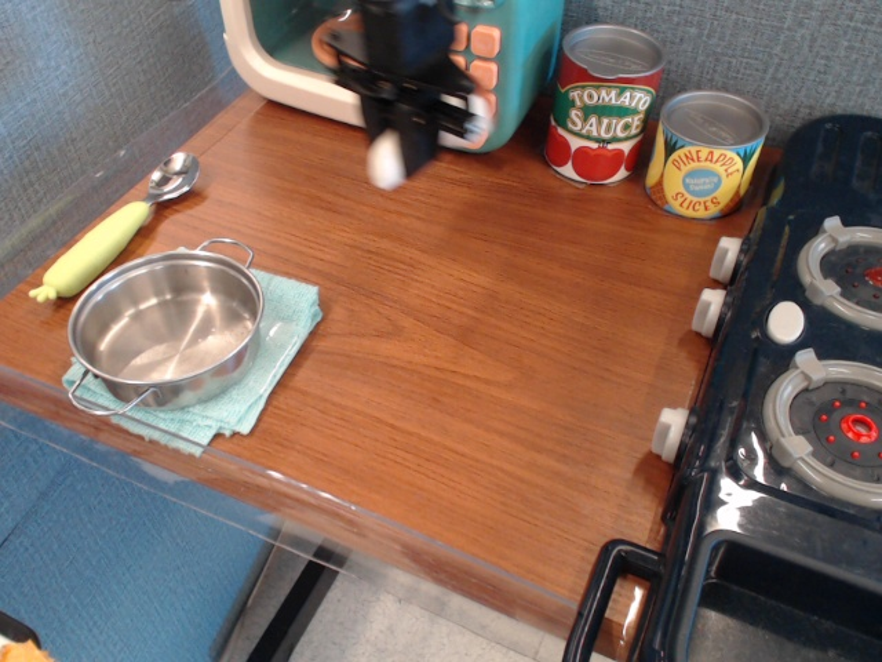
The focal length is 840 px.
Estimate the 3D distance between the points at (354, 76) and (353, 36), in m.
0.021
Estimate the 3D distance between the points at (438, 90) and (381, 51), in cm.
3.7
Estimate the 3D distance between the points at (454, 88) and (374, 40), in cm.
4.8
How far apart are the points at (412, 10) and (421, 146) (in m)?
0.072
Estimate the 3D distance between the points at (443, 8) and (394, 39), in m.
0.034
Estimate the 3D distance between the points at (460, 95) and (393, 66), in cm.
4.0
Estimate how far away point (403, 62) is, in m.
0.422
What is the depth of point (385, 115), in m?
0.465
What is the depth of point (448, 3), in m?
0.428
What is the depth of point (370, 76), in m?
0.453
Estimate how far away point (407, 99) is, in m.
0.448
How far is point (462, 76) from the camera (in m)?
0.426
